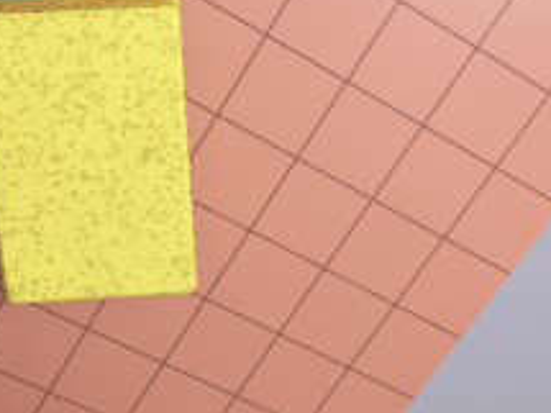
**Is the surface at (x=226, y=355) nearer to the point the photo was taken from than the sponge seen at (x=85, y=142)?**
No.

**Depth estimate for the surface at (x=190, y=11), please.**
About 36.5 cm.

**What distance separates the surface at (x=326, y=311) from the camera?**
About 42.6 cm.

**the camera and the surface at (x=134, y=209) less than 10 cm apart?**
No.

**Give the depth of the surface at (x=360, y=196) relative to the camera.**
About 40.4 cm.

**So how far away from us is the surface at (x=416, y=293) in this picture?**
About 42.6 cm.

